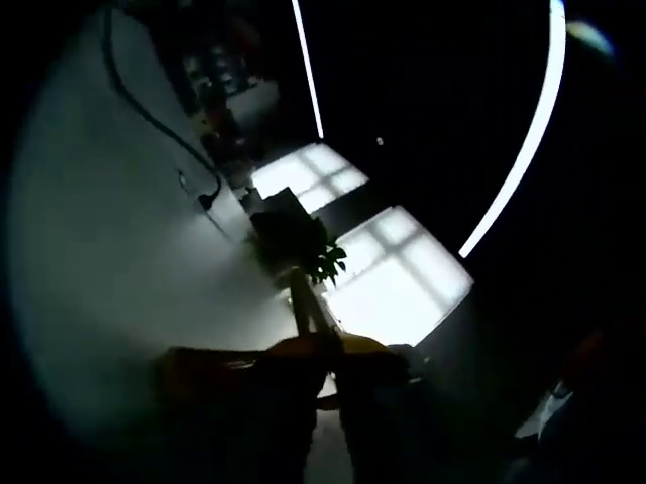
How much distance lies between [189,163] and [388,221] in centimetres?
288.8

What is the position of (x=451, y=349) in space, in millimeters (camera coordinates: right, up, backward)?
(1492, -1343, -1992)

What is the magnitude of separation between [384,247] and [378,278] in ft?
1.523

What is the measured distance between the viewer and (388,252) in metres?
2.772

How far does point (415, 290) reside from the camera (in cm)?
246.2

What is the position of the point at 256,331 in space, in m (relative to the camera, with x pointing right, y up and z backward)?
(-0.118, -0.151, -0.308)

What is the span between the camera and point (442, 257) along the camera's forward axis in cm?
263.0

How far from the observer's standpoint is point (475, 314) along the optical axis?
85.14 inches

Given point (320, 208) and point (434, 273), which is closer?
point (434, 273)

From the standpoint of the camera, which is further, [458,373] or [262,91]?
[262,91]

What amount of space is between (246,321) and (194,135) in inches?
29.37

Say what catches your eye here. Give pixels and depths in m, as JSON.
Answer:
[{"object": "plant", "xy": [308, 247], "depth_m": 1.013}]

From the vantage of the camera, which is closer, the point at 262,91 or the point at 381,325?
the point at 381,325

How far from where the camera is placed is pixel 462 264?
8.357 ft

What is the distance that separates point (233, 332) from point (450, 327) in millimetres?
2705

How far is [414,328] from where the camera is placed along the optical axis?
2.223m

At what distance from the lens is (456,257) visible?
2.606m

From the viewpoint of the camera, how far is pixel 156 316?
0.367ft
